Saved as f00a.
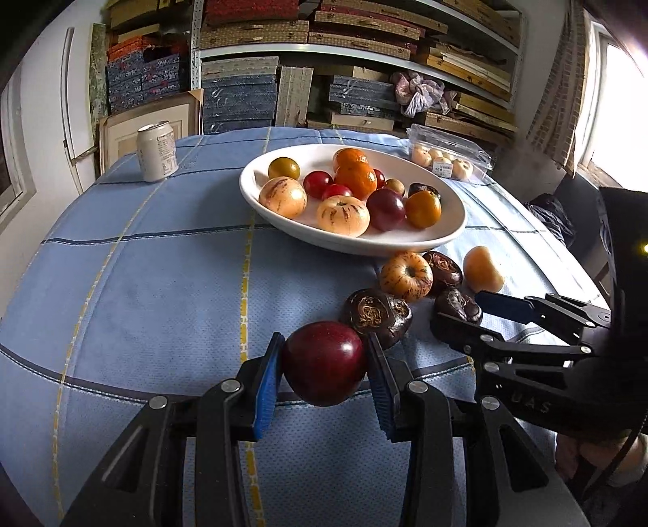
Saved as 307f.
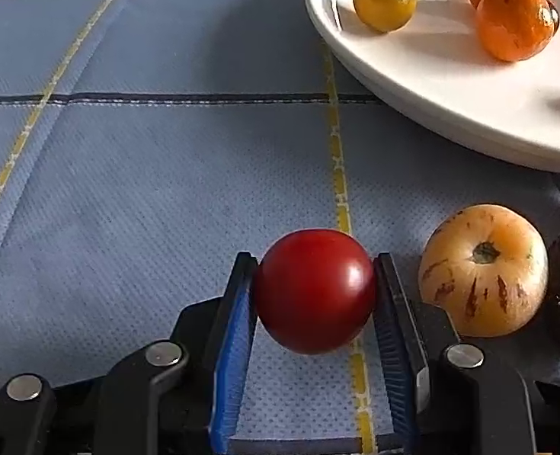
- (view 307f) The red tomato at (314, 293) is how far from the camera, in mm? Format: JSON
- {"value_mm": 108}
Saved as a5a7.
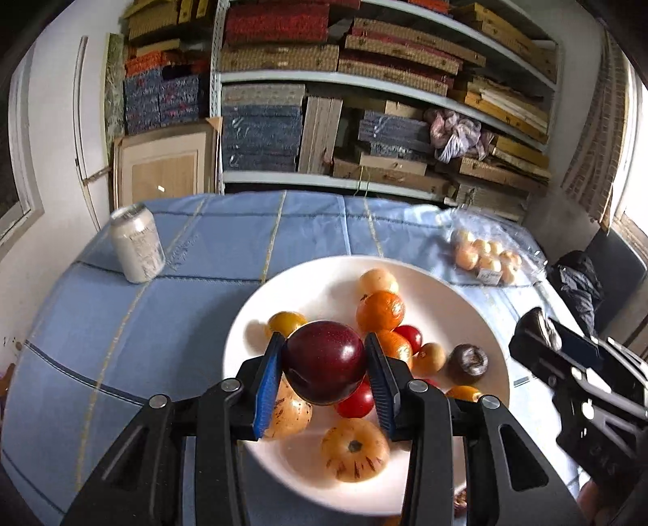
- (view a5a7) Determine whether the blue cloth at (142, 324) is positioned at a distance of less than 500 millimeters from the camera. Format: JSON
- {"value": true}
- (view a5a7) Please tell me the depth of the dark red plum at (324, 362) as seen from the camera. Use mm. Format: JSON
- {"value_mm": 96}
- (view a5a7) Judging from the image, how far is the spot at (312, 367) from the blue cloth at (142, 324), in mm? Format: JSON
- {"value_mm": 229}
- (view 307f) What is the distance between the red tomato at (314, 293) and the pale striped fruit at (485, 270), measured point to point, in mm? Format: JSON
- {"value_mm": 62}
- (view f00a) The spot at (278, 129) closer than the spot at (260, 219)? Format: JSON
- {"value": false}
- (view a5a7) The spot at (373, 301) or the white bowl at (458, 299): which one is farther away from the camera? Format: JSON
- {"value": "white bowl at (458, 299)"}
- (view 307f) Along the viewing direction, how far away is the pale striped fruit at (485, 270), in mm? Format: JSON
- {"value_mm": 136}
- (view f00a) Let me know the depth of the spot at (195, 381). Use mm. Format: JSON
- {"value_mm": 126}
